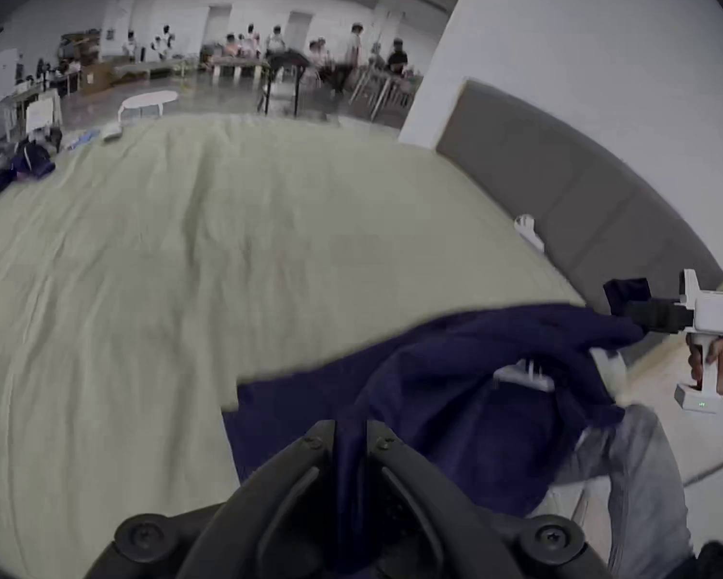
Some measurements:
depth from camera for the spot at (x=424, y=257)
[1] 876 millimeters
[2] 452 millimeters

[2]

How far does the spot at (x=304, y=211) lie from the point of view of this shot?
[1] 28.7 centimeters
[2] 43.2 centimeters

[2]

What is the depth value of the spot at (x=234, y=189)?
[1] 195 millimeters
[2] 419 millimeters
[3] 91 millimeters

[2]

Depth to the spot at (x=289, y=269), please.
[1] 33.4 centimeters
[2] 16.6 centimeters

[1]

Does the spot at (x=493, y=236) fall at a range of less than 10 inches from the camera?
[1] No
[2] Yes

[1]

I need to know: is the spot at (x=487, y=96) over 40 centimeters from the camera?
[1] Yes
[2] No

[1]

